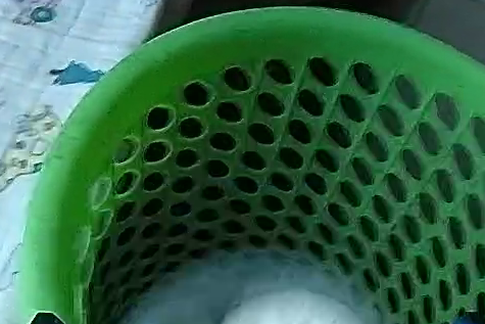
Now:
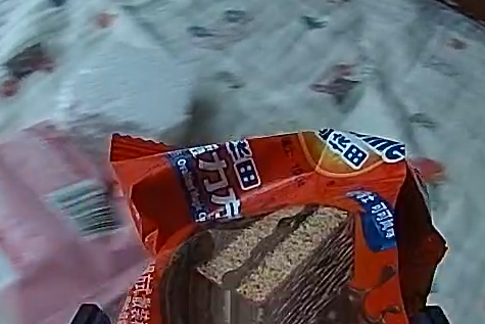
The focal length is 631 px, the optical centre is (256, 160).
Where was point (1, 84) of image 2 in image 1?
out of view
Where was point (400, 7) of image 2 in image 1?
out of view
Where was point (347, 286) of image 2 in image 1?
moved
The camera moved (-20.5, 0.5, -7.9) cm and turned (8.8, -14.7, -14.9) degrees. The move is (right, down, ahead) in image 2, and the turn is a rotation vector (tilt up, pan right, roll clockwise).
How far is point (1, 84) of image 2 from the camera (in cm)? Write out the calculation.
Match in image 1: out of view, so can't triangulate
Depth by eye: about 32.9 cm
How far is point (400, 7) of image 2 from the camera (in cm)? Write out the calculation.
Match in image 1: out of view, so can't triangulate
Depth by eye: about 46.1 cm
